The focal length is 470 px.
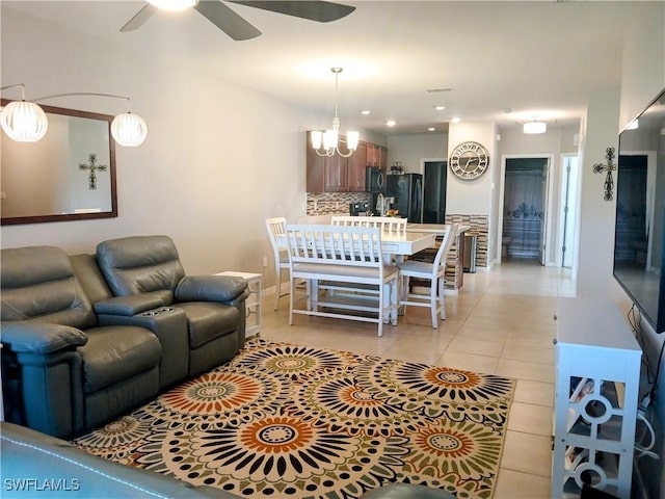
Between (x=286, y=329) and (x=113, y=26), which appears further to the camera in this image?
(x=286, y=329)

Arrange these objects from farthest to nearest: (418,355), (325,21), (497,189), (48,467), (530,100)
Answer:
(497,189), (530,100), (418,355), (325,21), (48,467)

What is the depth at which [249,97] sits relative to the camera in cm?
535

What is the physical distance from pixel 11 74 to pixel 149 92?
1.17m

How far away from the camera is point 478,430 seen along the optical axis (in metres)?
2.58

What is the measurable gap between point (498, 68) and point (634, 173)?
233cm

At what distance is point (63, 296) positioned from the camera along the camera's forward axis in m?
2.92

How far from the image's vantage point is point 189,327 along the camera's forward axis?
3115 mm

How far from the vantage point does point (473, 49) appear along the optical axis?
12.3 feet

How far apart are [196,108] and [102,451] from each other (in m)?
3.26

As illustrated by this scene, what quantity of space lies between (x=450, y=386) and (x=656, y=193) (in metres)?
1.80

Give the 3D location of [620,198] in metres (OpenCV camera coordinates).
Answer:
(1.59, -0.28, 2.62)

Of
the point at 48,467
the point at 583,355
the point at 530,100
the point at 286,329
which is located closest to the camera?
the point at 48,467

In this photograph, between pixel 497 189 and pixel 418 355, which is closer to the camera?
pixel 418 355

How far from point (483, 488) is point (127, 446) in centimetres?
173

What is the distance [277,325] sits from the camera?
4.62 metres

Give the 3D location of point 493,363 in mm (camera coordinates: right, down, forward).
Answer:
(1224, 868, 3617)

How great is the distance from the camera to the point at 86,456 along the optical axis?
2.76 ft

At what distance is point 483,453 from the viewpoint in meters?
2.36

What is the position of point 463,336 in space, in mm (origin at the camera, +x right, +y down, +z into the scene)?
(1190, 785, 4293)

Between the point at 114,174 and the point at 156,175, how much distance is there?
45 centimetres

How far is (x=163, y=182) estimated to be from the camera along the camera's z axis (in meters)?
4.26
